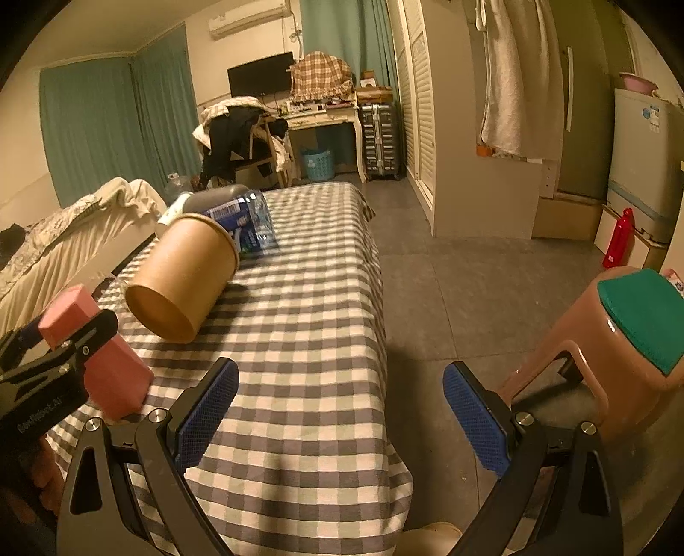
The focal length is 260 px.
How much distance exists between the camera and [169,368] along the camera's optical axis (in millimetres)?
174

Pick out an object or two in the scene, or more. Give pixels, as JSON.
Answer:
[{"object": "pink stool", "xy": [607, 342]}]

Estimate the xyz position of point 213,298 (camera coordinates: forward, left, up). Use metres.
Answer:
(0.207, 0.110, -0.010)

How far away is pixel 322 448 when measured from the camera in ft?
0.401

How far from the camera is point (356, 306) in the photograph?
0.684ft

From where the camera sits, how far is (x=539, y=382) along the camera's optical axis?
0.579 meters

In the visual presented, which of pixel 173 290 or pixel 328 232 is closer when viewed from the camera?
pixel 173 290

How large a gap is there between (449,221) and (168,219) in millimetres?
1237

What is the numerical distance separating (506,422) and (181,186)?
296.8 centimetres

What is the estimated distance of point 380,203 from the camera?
178.3 cm

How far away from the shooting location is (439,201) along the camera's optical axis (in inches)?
46.42

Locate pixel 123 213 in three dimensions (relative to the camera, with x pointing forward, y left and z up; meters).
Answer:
(1.055, 1.225, 0.414)

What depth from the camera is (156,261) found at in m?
0.168

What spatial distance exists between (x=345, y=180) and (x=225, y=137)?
125.5 cm

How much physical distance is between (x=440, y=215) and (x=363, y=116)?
129.6cm

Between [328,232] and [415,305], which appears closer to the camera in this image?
[328,232]

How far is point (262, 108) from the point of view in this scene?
4.792ft

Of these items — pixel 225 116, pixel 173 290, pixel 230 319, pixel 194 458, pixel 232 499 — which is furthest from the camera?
pixel 225 116
